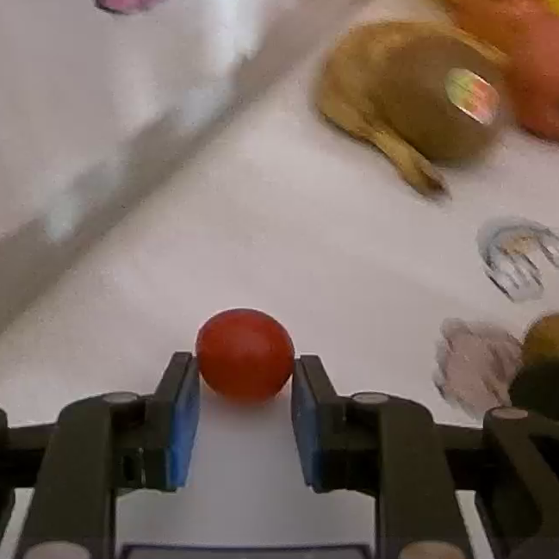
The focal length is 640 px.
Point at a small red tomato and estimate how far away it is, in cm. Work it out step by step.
Position in the image: (245, 353)
Edge pixels: (245, 308), (245, 402)
Size in the image = 402 - 308 = 94 px
Physical size ~ 2.3 cm
Distance = focal length * physical size / size in the image = 640 * 2.3 / 94 = 15.7 cm
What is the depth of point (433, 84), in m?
0.25
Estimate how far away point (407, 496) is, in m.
0.07
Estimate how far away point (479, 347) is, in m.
0.19
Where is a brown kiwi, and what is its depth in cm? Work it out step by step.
Position in the image: (437, 89)
Edge pixels: (390, 50), (494, 136)
Size in the image = sqrt((494 - 390)**2 + (136 - 50)**2) = 135 px
Physical size ~ 5.8 cm
Distance = focal length * physical size / size in the image = 640 * 5.8 / 135 = 27.5 cm
